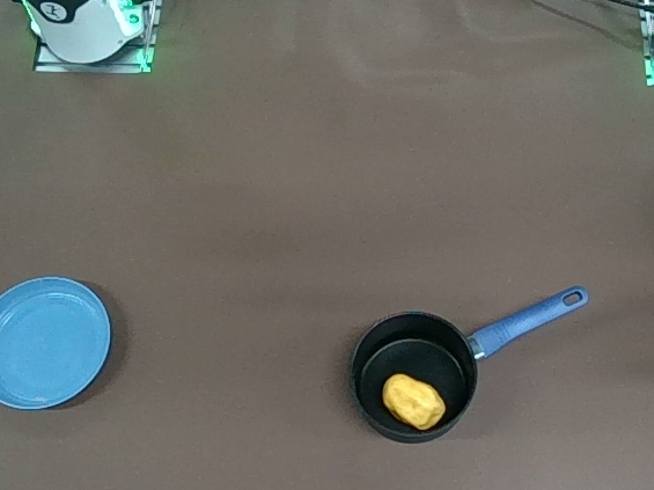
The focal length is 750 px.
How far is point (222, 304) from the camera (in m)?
1.123
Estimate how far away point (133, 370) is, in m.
1.091
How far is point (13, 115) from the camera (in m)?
1.230
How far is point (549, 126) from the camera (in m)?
1.224
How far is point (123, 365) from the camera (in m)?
1.093
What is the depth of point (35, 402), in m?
1.068
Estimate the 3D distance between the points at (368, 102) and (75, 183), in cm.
48.1
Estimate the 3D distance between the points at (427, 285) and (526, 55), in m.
0.443
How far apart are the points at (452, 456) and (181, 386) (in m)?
0.400
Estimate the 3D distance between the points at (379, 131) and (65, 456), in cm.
67.8
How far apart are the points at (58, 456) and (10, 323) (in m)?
0.217
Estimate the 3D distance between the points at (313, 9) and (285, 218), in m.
0.388
